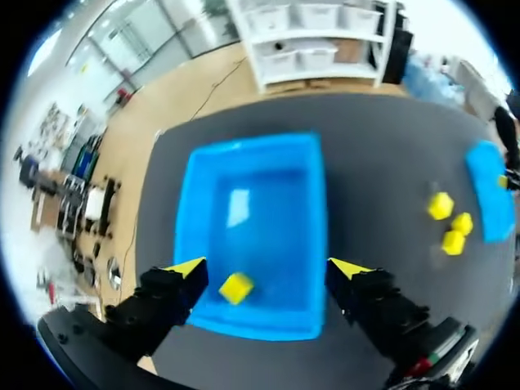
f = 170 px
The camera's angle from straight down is 23 degrees.
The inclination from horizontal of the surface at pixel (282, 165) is 84 degrees.
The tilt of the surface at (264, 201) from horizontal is 1 degree.
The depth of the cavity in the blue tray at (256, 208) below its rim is 69 mm.
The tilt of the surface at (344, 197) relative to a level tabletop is 0 degrees.
